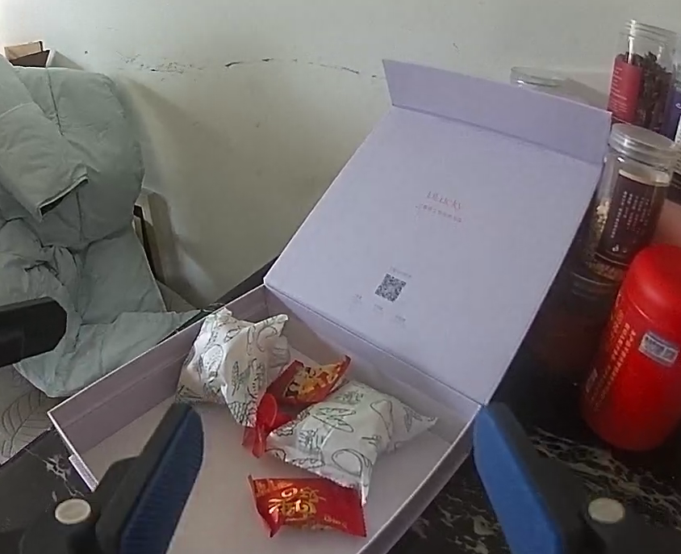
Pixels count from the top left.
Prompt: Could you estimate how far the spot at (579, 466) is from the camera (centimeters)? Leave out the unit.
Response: 34.7

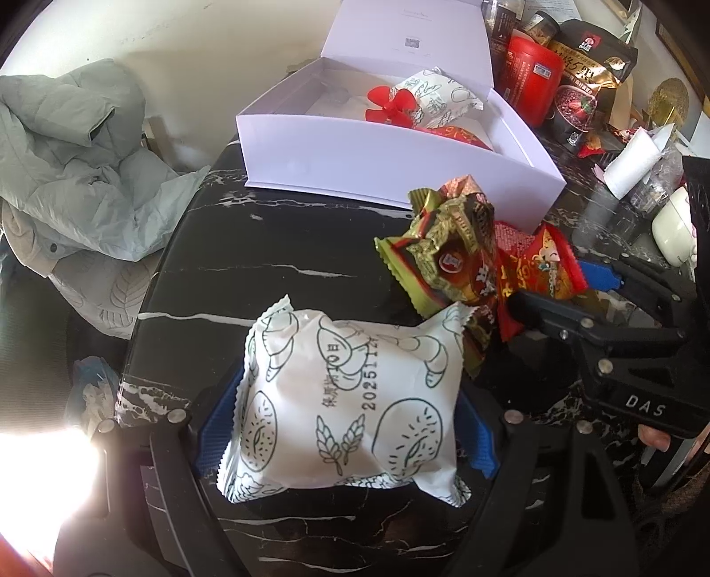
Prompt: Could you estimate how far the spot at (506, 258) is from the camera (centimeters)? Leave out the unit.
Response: 13.4

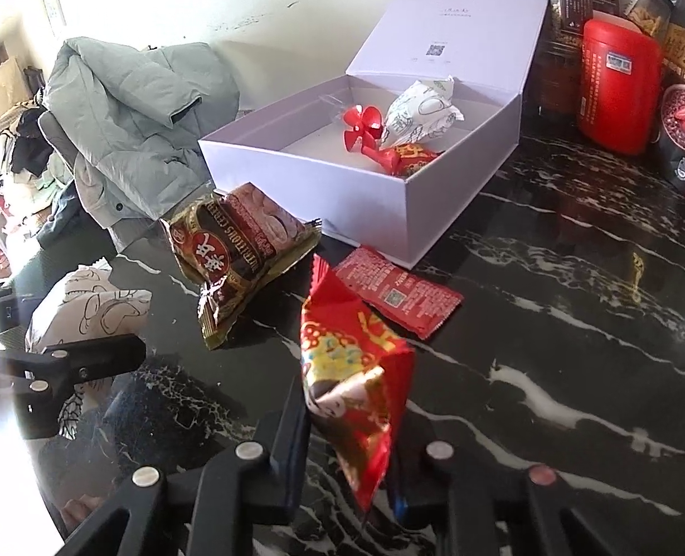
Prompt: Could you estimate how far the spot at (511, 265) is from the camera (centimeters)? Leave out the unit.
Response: 19.5

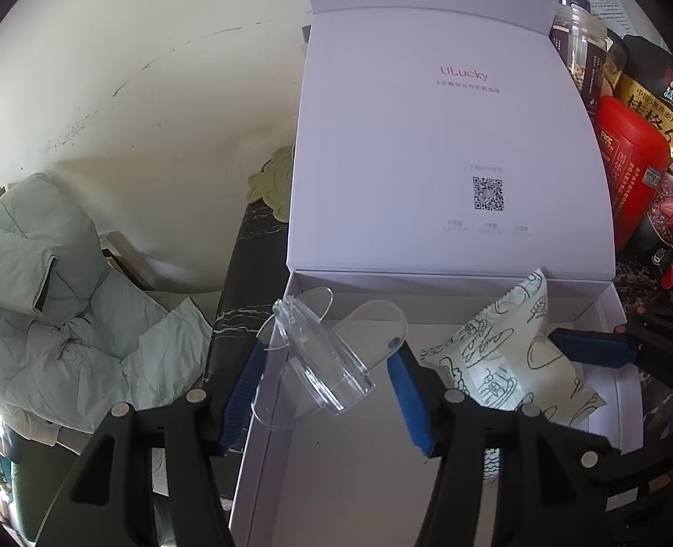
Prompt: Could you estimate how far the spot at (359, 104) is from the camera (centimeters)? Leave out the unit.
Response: 14.4

